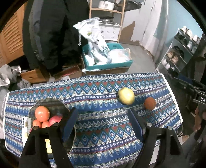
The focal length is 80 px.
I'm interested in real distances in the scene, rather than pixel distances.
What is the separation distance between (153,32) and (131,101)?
1.734 metres

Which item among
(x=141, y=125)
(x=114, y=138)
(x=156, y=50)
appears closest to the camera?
(x=141, y=125)

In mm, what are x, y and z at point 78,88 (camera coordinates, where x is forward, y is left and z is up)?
(329, 103, -6)

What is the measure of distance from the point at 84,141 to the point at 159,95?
46.3 cm

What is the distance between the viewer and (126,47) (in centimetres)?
141.5

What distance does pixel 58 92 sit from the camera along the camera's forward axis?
323mm

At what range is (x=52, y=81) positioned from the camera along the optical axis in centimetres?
76.1

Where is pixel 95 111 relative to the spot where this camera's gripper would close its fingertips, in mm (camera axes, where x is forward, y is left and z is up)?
(161, 28, -58)

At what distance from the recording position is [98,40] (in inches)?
20.57

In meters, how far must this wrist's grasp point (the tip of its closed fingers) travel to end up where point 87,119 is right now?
0.166

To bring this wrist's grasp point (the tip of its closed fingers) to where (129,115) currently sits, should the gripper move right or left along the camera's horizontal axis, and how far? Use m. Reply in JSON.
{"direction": "right", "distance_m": 0.039}

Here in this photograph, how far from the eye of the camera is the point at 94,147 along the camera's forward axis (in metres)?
0.211

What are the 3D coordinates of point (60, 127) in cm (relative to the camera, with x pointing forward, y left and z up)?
(6.7, 4.3, -4.2)

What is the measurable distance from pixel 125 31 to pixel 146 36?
1.735ft

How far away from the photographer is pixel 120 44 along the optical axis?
1.463 m

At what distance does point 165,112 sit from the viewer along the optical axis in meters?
0.330

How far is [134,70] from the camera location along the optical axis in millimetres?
1046

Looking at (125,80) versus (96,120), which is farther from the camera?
(125,80)

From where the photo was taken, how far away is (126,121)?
29.9cm

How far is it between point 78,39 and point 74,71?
353 mm

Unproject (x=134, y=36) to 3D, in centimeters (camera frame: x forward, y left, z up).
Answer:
(138.0, -70.3, 111.7)

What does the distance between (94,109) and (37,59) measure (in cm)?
54.4

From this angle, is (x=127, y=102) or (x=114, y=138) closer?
(x=114, y=138)

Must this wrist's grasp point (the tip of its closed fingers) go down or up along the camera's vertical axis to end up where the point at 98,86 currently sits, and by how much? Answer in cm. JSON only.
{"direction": "up", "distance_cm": 3.9}

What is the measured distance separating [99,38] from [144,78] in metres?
0.431

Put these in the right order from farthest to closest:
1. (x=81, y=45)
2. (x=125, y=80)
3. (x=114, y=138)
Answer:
(x=81, y=45) → (x=125, y=80) → (x=114, y=138)
